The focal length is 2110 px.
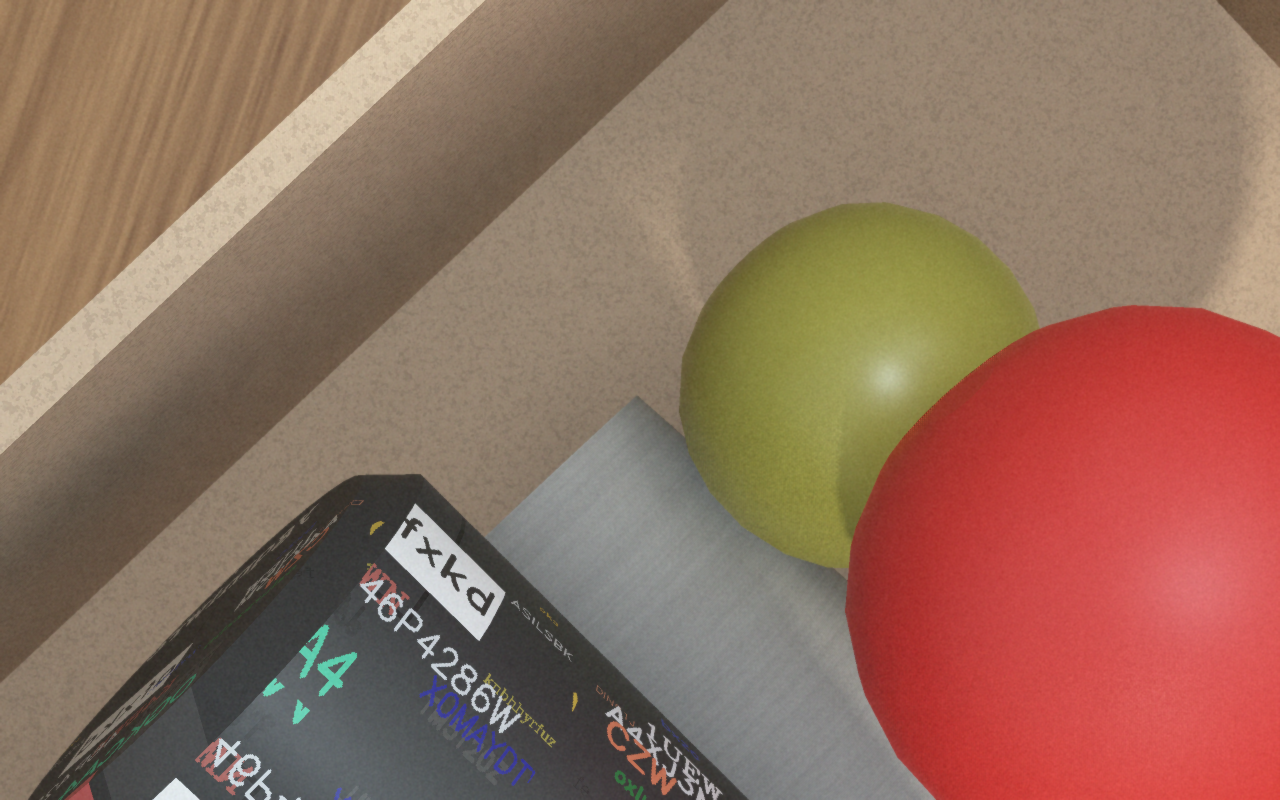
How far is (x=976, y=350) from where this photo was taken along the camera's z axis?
1.075 feet

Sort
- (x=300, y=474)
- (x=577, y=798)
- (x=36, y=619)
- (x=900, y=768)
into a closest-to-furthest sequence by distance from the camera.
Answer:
(x=577, y=798) → (x=900, y=768) → (x=36, y=619) → (x=300, y=474)

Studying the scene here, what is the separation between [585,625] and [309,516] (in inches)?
2.41

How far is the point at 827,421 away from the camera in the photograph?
325mm

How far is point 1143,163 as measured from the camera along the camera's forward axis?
412mm

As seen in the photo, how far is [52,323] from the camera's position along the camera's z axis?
41.5 cm

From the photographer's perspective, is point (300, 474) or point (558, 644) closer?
point (558, 644)

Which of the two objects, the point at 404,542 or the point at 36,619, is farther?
the point at 36,619

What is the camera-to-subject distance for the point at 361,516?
282 mm

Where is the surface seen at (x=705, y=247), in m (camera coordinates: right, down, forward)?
(0.013, -0.030, 0.412)

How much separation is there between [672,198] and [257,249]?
16.1cm

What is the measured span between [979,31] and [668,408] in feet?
0.313

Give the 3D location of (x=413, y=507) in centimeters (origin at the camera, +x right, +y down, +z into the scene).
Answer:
(-3.0, 1.4, 28.4)

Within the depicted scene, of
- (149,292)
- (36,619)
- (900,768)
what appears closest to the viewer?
(149,292)

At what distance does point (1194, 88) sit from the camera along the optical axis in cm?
41.2

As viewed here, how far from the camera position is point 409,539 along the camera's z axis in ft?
0.915

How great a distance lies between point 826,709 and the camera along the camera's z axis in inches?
13.77

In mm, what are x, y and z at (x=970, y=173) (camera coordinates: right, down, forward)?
(64, -44, 412)

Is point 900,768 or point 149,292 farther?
point 900,768

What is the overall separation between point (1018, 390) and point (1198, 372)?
2.3 centimetres

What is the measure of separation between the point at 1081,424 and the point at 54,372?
12.6 cm

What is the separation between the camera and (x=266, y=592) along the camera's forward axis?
0.280m
